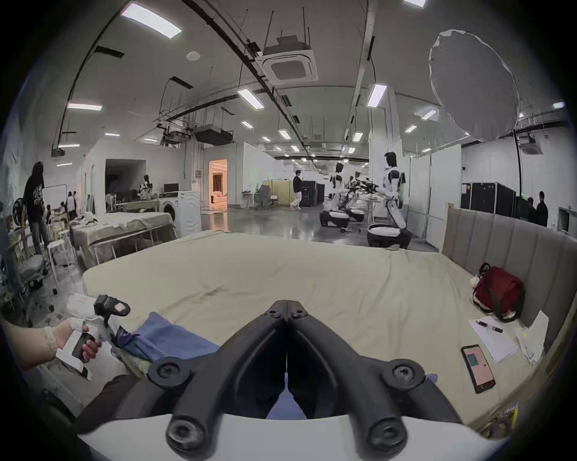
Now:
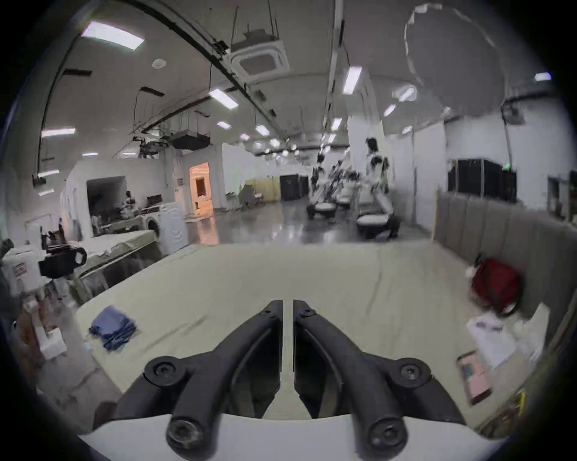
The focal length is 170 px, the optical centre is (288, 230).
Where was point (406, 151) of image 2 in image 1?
[423, 170]
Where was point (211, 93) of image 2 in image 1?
[239, 91]
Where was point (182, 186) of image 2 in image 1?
[200, 178]
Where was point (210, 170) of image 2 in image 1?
[229, 166]
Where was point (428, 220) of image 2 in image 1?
[438, 238]
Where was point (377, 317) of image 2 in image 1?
[385, 306]
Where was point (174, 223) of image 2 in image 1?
[190, 211]
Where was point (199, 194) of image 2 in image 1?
[215, 189]
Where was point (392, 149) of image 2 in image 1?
[409, 167]
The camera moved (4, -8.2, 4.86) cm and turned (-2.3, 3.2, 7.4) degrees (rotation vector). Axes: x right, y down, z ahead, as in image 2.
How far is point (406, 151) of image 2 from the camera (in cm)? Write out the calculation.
Match in image 1: (423, 170)
Lens distortion: too large to triangulate
Estimated depth ≈ 273.6 cm
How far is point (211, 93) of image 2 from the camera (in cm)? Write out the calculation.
Match in image 1: (239, 91)
Lens distortion: too large to triangulate
Estimated depth ≈ 293.1 cm
